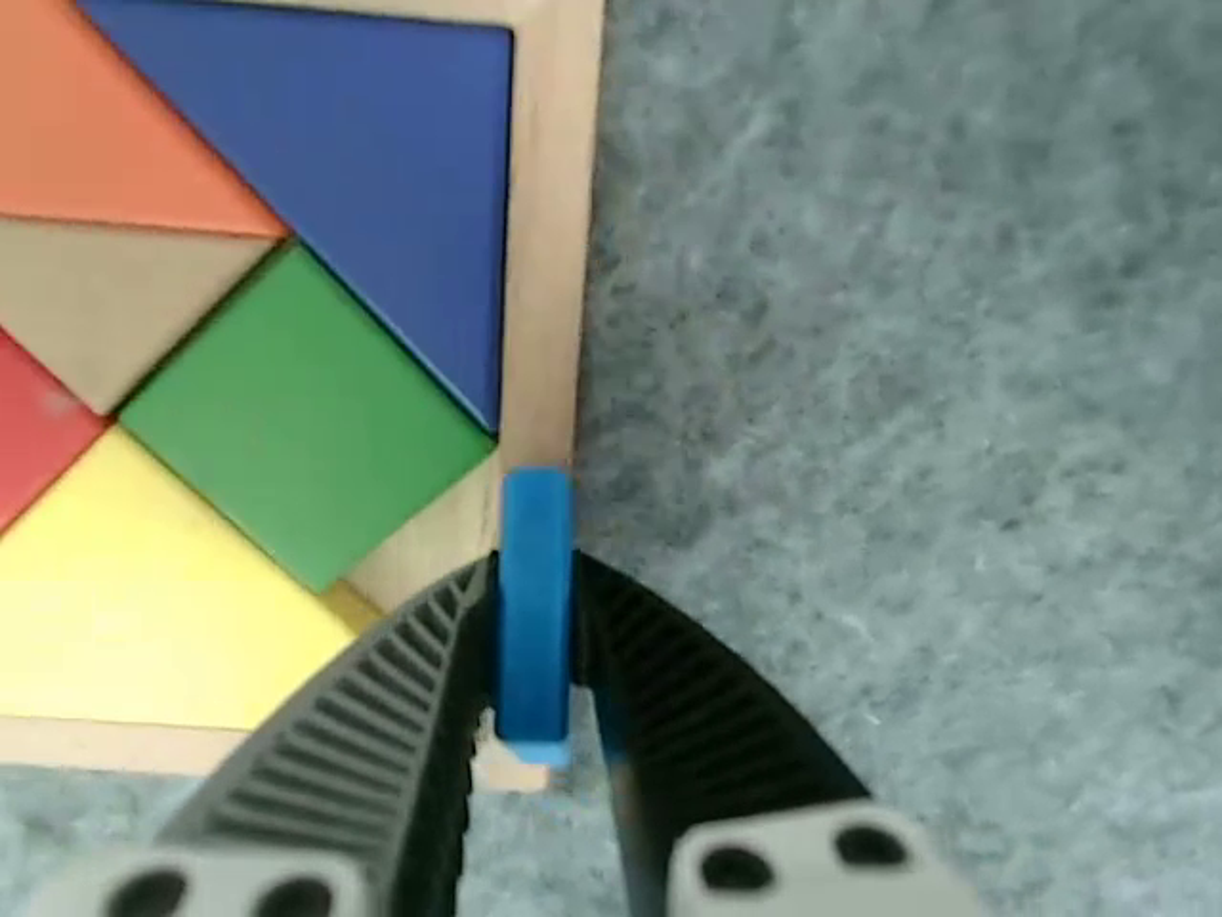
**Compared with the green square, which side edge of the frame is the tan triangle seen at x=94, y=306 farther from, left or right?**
right

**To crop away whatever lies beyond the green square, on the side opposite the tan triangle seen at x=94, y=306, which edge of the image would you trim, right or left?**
right

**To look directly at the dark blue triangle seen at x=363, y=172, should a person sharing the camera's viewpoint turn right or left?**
left

